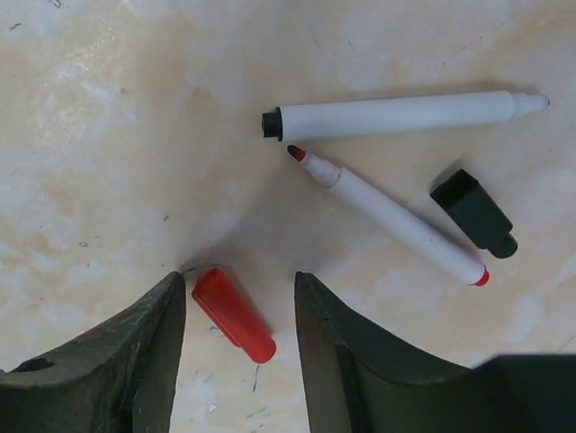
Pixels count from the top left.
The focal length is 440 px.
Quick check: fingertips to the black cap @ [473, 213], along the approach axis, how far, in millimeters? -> The black cap @ [473, 213] is 7 mm ahead.
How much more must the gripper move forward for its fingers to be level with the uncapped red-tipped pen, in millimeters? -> Roughly 8 mm.
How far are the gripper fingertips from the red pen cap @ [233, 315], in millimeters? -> The red pen cap @ [233, 315] is 15 mm away.
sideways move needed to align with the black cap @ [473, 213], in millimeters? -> My estimate is 73 mm to the right.
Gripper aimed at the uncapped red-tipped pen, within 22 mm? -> No
